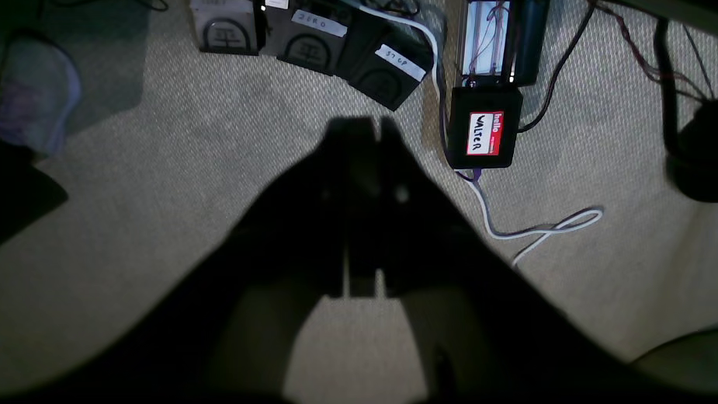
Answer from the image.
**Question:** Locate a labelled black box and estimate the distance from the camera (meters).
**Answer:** (485, 127), 0.570 metres

